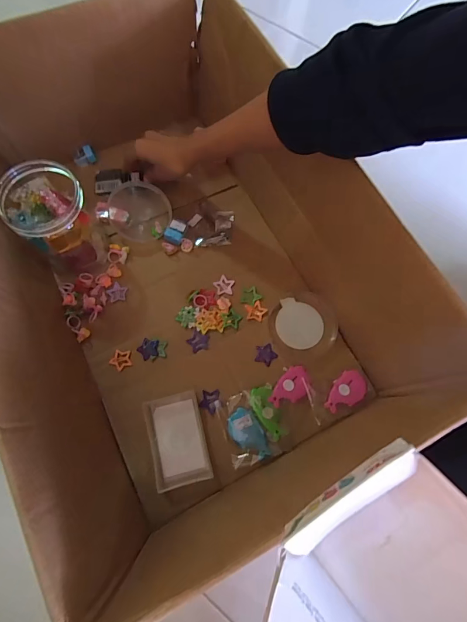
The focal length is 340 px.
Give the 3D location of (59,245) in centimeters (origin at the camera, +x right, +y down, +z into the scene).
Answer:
(-20.7, -7.9, 39.1)

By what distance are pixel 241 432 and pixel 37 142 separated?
1.624ft

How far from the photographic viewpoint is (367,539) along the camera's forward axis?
219mm

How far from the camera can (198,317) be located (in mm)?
459

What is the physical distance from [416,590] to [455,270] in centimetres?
40.2

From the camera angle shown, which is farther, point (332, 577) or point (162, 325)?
point (162, 325)

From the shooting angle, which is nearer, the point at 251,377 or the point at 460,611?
the point at 460,611

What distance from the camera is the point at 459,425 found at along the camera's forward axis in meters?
0.250

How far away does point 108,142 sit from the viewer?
54.1 cm

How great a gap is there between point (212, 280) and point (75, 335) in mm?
197

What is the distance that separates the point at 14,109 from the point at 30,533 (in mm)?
483

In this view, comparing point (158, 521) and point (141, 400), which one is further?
point (141, 400)

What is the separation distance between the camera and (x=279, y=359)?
1.474 ft

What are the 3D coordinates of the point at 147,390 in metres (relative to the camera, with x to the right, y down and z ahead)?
(-0.111, 0.098, 0.435)

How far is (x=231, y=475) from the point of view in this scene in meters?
0.403

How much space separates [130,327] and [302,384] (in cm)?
23.5

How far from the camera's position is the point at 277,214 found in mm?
481

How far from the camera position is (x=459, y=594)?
0.705ft

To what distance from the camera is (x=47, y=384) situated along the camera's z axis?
0.346 metres

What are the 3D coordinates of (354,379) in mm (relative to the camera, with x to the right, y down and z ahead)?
(151, 84, 442)

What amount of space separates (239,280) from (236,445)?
21.4 centimetres
